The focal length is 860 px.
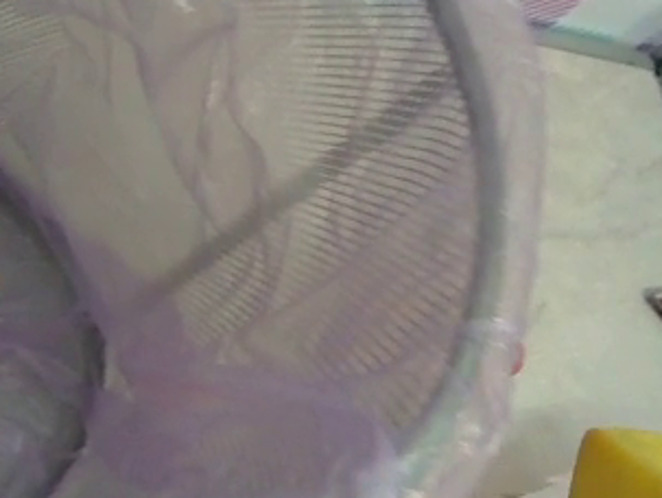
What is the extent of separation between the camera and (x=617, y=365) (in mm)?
676

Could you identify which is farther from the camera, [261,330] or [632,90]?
[632,90]

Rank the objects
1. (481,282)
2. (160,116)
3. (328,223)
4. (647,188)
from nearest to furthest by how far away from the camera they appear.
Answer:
(481,282)
(328,223)
(160,116)
(647,188)

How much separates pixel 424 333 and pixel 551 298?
46.5cm

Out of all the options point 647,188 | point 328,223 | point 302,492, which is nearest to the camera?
point 302,492

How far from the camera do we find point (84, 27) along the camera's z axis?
1.099 ft

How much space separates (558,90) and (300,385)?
0.588 m

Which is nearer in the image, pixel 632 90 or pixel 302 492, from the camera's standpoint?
pixel 302 492

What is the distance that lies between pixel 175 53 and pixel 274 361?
11.7 centimetres

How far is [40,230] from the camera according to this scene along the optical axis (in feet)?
1.500

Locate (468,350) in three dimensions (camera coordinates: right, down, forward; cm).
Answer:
(3.1, 2.3, 20.9)

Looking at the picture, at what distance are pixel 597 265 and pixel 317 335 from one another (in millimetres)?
487

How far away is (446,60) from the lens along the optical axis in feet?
0.835

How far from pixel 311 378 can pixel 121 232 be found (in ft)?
0.557

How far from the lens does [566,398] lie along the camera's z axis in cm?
63.5

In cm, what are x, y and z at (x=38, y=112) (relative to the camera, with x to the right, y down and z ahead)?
(-13.8, -6.4, 38.9)

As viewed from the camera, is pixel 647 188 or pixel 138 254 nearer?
pixel 138 254

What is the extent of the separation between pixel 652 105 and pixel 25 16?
66.6 cm

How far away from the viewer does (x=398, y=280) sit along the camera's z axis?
0.803 feet

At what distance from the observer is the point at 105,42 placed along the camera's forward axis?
333mm

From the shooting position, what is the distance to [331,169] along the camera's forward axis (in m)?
0.292

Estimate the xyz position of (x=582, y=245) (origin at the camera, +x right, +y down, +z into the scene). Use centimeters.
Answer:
(19.3, -0.5, 70.8)

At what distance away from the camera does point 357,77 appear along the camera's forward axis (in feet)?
0.902
